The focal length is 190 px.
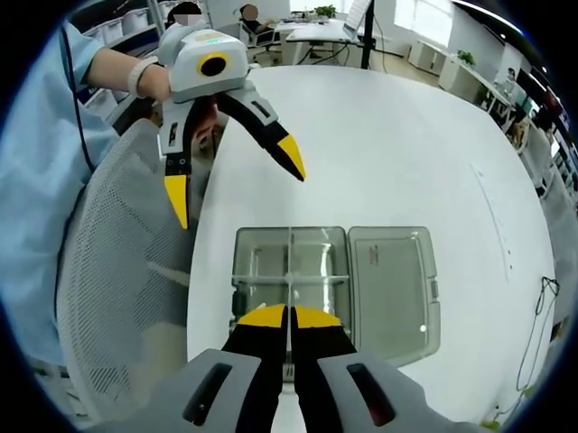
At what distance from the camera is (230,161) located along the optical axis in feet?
1.00

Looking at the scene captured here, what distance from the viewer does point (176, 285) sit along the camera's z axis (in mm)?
258

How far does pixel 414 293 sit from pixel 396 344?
0.203 ft

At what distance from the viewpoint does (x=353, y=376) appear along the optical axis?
0.160 ft

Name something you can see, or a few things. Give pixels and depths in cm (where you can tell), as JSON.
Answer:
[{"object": "box", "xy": [257, 271], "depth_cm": 22.2}, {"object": "mesh chair", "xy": [127, 271]}]

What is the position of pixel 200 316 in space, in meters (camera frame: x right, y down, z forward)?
(-0.113, 0.121, 0.201)

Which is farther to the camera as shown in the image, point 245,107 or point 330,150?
point 330,150

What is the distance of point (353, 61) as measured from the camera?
174.9cm

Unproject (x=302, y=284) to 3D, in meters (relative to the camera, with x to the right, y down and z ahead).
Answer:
(0.014, 0.074, 0.212)

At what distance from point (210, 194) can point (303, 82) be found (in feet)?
1.33

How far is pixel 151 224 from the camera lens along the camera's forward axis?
23.0cm

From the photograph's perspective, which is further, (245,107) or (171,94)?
(245,107)

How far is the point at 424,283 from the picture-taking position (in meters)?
0.18

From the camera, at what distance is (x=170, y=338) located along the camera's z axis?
0.656 ft

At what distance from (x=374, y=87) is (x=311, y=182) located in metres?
0.42

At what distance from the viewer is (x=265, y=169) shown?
0.29 metres

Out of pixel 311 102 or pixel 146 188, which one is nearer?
pixel 146 188

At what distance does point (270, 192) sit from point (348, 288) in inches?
6.57
